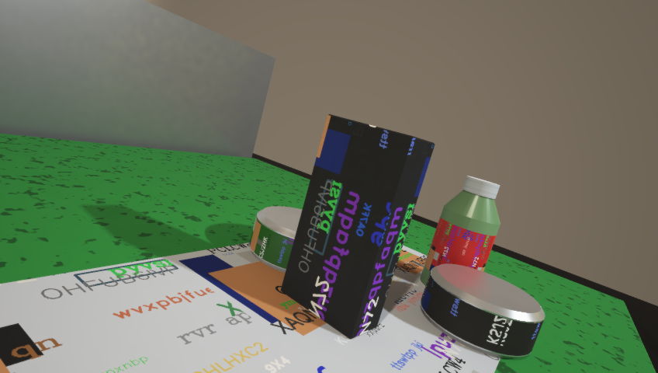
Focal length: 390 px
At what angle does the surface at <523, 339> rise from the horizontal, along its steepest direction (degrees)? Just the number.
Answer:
90
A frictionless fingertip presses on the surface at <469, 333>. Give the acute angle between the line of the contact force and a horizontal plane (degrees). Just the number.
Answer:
0
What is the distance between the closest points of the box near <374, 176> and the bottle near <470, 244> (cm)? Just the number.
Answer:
11.5
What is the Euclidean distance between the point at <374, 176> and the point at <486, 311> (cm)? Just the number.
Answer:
12.2
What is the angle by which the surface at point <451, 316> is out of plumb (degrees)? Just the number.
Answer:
0
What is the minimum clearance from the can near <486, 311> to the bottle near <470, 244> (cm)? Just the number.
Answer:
0.4
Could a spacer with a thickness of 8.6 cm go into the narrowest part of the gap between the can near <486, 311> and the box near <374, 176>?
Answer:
no
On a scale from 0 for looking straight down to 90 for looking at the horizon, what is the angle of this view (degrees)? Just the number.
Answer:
81
